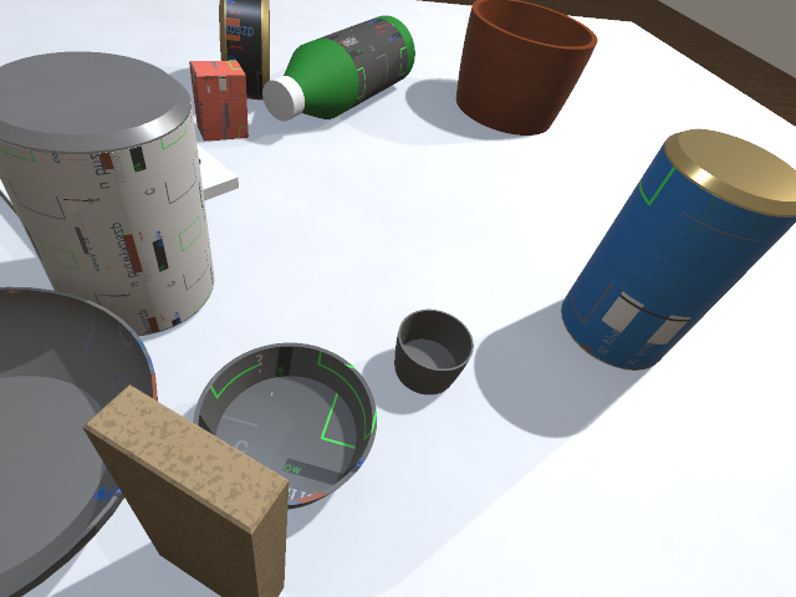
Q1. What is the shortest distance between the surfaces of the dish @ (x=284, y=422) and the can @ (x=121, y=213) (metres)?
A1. Approximately 0.046 m.

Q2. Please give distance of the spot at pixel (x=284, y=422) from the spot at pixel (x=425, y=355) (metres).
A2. Approximately 0.083 m.

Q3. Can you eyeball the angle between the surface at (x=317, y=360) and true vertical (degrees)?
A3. Approximately 15°.

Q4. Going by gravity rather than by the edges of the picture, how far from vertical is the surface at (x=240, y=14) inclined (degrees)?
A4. Approximately 47°.

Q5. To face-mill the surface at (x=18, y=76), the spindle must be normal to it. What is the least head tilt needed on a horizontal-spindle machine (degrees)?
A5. Approximately 90°.

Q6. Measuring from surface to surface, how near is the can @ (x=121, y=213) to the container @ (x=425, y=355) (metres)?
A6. Approximately 0.103 m.

